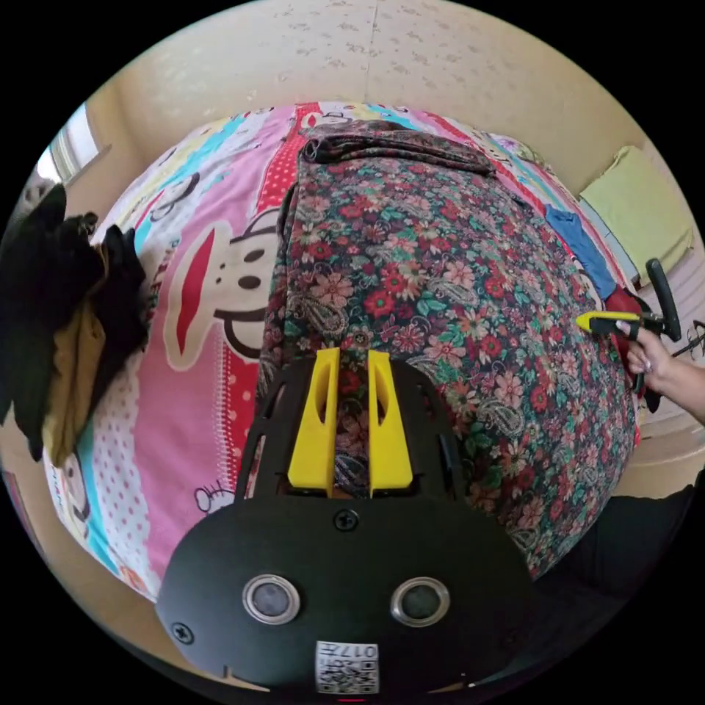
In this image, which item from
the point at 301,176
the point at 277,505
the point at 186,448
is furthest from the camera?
the point at 301,176

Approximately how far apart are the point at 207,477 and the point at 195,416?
0.050 metres

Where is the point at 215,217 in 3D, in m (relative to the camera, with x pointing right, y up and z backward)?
(-0.177, 0.181, -0.189)

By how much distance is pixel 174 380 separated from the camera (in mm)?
139

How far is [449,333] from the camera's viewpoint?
153 millimetres

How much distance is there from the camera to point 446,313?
15.8 centimetres

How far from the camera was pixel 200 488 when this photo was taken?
11.8 cm

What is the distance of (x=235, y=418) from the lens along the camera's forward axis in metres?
0.138

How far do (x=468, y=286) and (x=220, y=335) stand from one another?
0.222 metres

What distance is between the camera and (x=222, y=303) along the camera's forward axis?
0.529 feet

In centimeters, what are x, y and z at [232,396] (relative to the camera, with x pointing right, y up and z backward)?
(-9.4, -2.8, -14.2)

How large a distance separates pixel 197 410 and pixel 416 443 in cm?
16.2

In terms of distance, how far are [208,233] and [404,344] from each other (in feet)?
0.835

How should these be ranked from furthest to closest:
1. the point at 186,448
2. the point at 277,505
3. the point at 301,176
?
the point at 301,176, the point at 186,448, the point at 277,505

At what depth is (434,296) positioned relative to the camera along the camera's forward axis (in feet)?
0.529

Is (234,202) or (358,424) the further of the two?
(234,202)

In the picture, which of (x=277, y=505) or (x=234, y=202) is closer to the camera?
(x=277, y=505)

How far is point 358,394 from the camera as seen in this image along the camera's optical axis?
143 millimetres

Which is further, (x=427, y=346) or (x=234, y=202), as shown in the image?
(x=234, y=202)

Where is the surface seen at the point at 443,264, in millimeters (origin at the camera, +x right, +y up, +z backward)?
(83, 89, -172)

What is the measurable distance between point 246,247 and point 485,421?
0.899 feet

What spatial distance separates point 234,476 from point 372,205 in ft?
0.909

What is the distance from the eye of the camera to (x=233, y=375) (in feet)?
0.479
